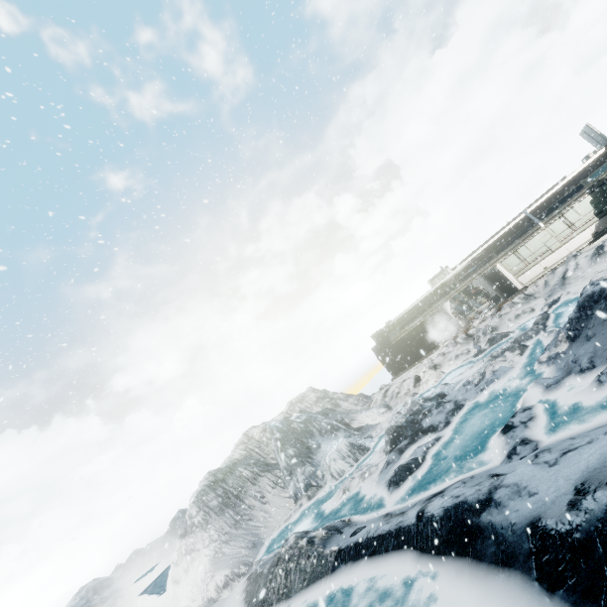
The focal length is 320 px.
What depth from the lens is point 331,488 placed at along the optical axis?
62.0 feet

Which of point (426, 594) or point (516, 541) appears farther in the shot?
point (426, 594)

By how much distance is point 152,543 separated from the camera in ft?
160

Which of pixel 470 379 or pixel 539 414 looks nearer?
pixel 539 414

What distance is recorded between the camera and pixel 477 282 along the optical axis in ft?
87.9

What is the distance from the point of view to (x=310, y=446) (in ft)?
79.1

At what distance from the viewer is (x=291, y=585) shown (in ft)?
36.9

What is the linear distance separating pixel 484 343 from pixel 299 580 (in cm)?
1910

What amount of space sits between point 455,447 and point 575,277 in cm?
1498

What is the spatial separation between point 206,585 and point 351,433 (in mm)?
12793

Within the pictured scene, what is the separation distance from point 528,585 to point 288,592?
883cm

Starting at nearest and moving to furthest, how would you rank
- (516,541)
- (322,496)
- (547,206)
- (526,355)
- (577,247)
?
(516,541)
(526,355)
(322,496)
(577,247)
(547,206)

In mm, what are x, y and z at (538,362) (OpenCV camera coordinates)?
(10182, 2590, 13908)

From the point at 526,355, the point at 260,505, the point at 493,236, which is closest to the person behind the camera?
the point at 526,355

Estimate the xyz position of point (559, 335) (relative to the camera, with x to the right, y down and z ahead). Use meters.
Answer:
(10.42, 1.34, 13.05)

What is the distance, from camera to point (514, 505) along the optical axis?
23.5ft

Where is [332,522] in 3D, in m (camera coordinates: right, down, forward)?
(1.34, 10.06, 14.44)

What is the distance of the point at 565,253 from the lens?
23.8m

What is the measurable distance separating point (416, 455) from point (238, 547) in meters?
12.2

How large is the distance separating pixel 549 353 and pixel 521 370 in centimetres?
179

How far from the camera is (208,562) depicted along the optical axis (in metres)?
17.4

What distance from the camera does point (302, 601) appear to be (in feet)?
34.2

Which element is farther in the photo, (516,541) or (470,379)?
(470,379)
